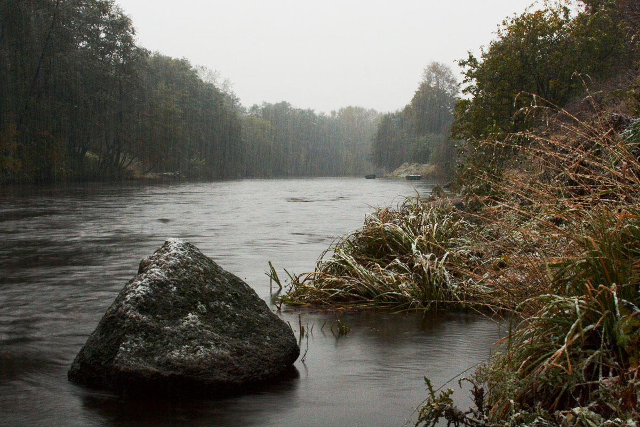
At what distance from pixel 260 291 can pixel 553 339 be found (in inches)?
172

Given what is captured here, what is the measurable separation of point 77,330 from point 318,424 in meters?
2.93

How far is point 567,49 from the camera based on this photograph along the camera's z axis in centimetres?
2616

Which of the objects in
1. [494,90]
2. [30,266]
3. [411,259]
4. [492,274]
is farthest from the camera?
[494,90]

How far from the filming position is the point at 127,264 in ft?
28.8

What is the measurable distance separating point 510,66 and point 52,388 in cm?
2617

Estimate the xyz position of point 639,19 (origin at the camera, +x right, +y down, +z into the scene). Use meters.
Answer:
(12.01, -7.28, 22.03)

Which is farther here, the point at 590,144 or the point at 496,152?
the point at 496,152

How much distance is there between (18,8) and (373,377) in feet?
127

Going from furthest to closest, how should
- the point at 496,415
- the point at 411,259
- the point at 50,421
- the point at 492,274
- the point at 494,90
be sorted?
the point at 494,90 > the point at 411,259 > the point at 492,274 > the point at 50,421 > the point at 496,415

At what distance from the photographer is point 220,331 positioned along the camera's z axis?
12.8 feet

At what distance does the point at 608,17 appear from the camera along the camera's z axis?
27422 mm

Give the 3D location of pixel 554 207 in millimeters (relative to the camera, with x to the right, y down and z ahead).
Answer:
(1585, -41, 3967)

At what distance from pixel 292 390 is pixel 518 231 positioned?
1748 mm

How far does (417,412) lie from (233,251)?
7.34 meters

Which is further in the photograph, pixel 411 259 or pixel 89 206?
pixel 89 206

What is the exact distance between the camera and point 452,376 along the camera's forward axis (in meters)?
3.98

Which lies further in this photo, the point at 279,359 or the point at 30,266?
the point at 30,266

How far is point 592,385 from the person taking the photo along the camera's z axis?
9.04 feet

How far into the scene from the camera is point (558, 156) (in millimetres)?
3912

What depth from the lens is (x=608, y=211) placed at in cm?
319

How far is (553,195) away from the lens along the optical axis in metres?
4.42

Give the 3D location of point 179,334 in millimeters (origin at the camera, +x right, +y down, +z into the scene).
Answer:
(-890, 768, 3713)
